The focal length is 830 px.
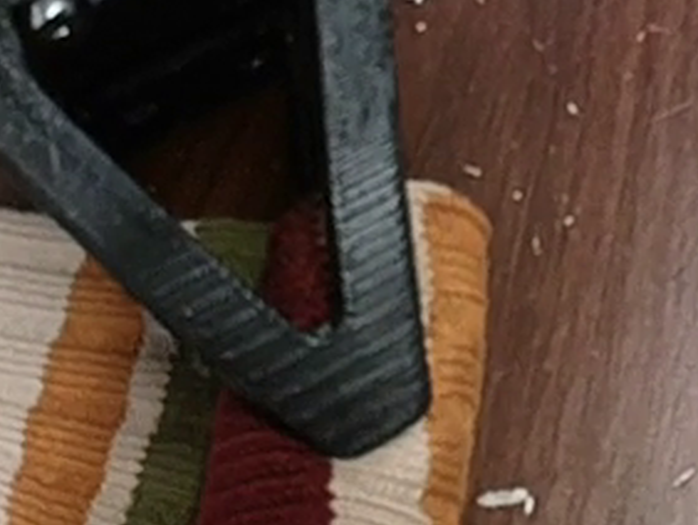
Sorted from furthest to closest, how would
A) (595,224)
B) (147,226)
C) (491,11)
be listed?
(491,11)
(595,224)
(147,226)

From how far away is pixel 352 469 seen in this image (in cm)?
9.7

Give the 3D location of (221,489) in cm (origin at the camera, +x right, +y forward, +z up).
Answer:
(-1.6, 10.0, -2.8)

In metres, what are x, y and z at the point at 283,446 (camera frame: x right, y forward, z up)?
(-0.008, 0.099, -0.022)

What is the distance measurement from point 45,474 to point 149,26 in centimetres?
7.3

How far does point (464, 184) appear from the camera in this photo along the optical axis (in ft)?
0.457

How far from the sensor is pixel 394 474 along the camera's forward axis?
0.097m

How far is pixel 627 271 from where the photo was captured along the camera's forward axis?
127 mm

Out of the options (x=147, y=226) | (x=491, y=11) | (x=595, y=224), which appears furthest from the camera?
(x=491, y=11)

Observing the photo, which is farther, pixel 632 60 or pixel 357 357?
pixel 632 60

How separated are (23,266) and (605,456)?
10.3cm

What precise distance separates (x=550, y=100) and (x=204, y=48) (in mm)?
62

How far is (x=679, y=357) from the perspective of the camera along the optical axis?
12.0cm

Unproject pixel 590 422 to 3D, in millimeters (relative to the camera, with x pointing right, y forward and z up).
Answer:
(35, 119, -24)

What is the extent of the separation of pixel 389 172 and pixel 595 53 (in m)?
0.065

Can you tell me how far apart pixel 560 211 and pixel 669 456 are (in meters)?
0.044

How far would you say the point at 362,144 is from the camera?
9.9cm

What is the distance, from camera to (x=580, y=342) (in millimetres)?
124

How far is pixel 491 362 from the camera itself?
12.6 cm

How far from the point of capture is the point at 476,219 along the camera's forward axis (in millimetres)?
114

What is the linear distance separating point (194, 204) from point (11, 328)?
1.57 inches

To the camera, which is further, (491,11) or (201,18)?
(491,11)

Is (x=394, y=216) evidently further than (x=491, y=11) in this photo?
No
